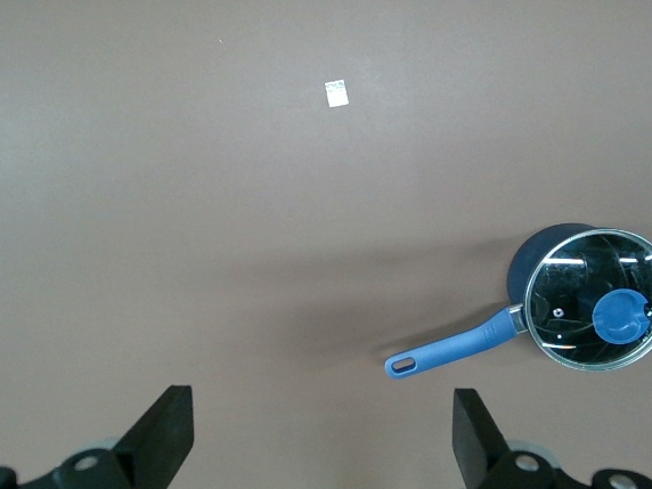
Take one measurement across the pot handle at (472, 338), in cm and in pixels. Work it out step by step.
Actual span ≈ 17.1 cm
Edges: (388, 374), (521, 318)
Span in pixels = √((521 − 388)² + (374 − 318)²) = 144 px
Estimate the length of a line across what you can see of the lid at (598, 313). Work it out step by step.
Actual span ≈ 16.8 cm
Edges: (598, 229), (598, 369)
Span in pixels = 369 − 229 = 140 px
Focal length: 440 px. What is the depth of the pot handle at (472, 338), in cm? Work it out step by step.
Distance from the camera = focal length × actual span / span in pixels = 440 × 17.1 / 144 = 52.3 cm
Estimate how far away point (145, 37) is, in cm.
55.1
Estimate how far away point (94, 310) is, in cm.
60.9
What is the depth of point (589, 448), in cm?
62.2
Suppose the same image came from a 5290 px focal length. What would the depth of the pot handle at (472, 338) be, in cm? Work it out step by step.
Distance from the camera = focal length × actual span / span in pixels = 5290 × 17.1 / 144 = 628.2 cm
